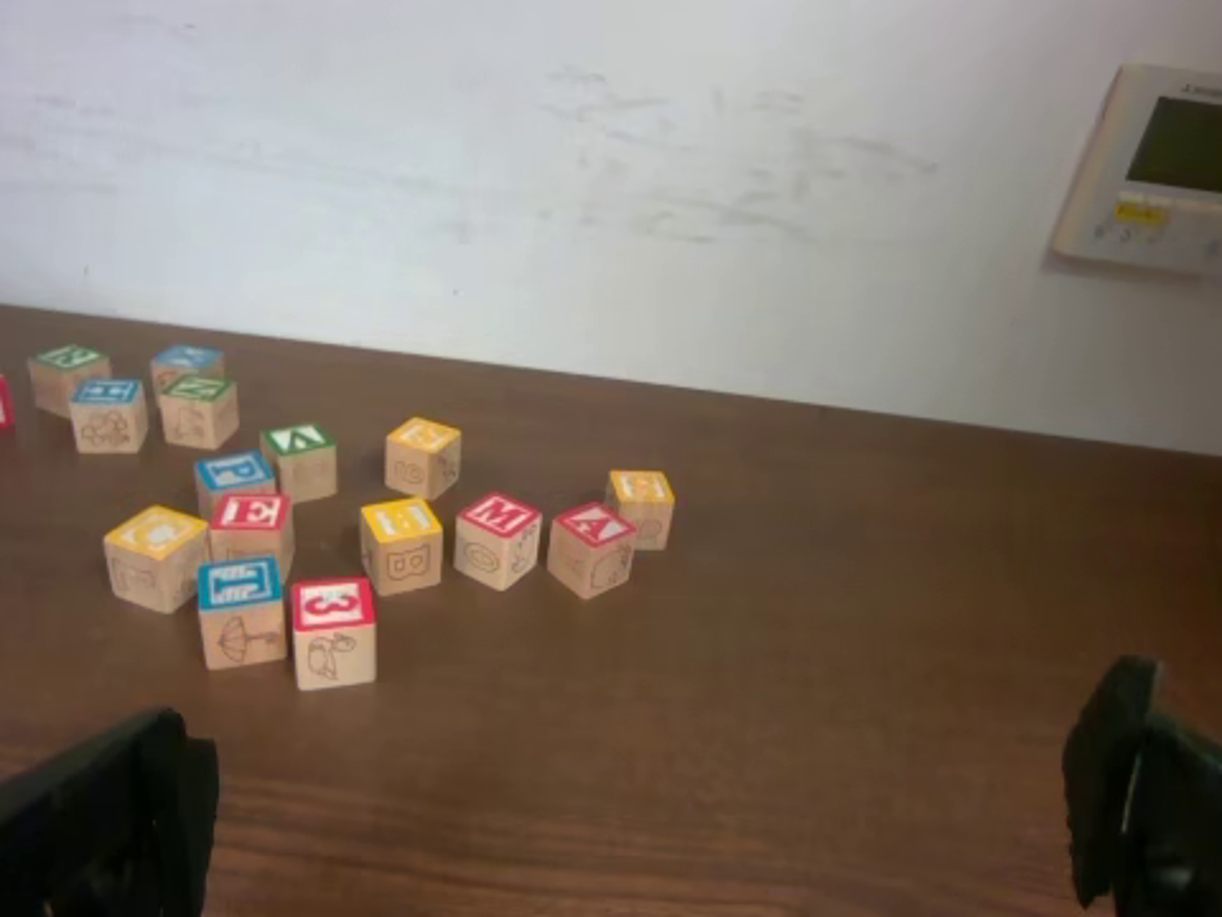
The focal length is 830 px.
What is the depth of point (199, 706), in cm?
31.0
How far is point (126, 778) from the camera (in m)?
0.082
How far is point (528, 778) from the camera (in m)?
0.302
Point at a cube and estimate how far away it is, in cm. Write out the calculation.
Location: (337, 625)
Endpoints: (331, 579), (338, 686)
Span in pixels = sqrt((338 - 331)^2 + (686 - 579)^2) = 107 px
Physical span: about 4.2 cm
Distance = focal length * physical span / span in pixels = 830 * 4.2 / 107 = 32.6 cm
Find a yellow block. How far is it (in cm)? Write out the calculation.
Location: (398, 520)
Endpoints: (367, 526), (432, 513)
Span in pixels = sqrt((432 - 367)^2 + (526 - 513)^2) = 66 px
Physical span: about 3.0 cm
Distance = focal length * physical span / span in pixels = 830 * 3.0 / 66 = 37.7 cm
